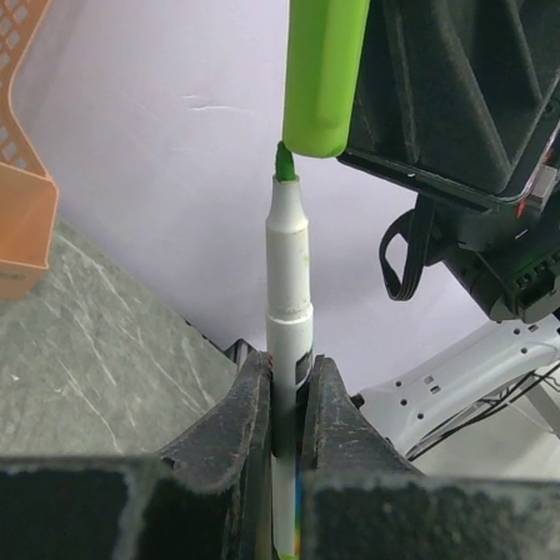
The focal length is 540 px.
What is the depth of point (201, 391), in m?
0.602
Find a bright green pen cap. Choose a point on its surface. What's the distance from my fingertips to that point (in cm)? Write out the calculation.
Where the fingertips would meet: pixel (299, 366), depth ≈ 14.9 cm
Bright green pen cap: pixel (309, 65), depth ≈ 7.7 cm
Ahead = object depth − fingertip depth = 7.7 − 14.9 = -7.2 cm
Right of the fingertips ≈ 0.4 cm
Down from the fingertips ≈ -5.2 cm
Distance = √(ahead² + right² + down²) = √((-7.2)² + 0.4² + (-5.2)²) = 8.9 cm
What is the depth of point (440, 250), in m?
0.267
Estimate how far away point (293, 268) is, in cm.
10.6
